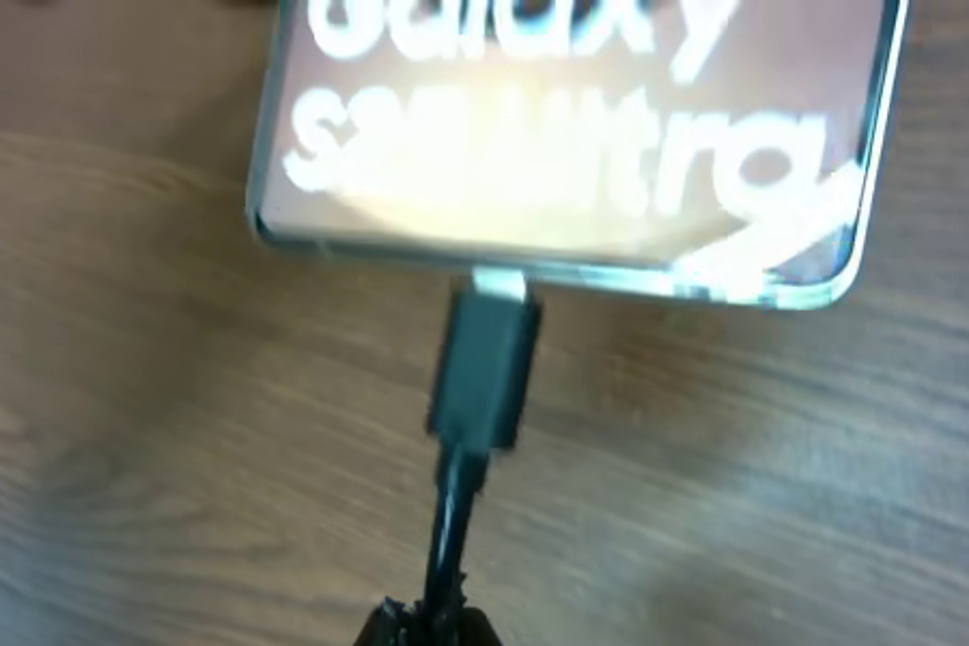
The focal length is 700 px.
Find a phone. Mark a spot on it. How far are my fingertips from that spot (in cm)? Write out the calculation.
Where the fingertips would meet: pixel (444, 641), depth ≈ 9.5 cm
Phone: pixel (604, 143), depth ≈ 8.1 cm
Ahead = object depth − fingertip depth = 8.1 − 9.5 = -1.4 cm
Right of the fingertips ≈ 1.8 cm
Down from the fingertips ≈ -6.3 cm
Straight-line distance = √(ahead² + right² + down²) = √((-1.4)² + 1.8² + (-6.3)²) = 6.7 cm
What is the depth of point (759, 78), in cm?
7.5
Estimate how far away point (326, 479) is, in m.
0.303
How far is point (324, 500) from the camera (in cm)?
30.1
